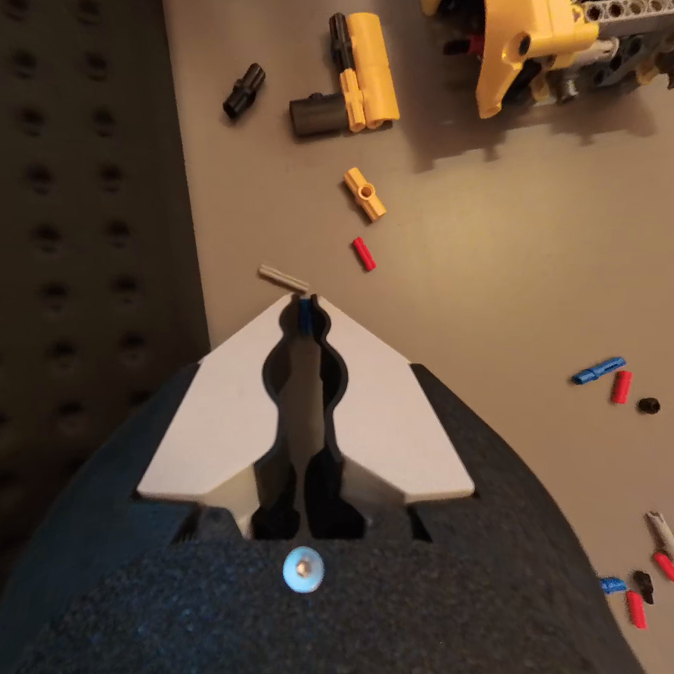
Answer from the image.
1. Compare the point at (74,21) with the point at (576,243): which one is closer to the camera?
the point at (74,21)
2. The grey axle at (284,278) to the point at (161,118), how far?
around 8 cm
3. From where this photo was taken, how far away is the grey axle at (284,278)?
around 15 cm
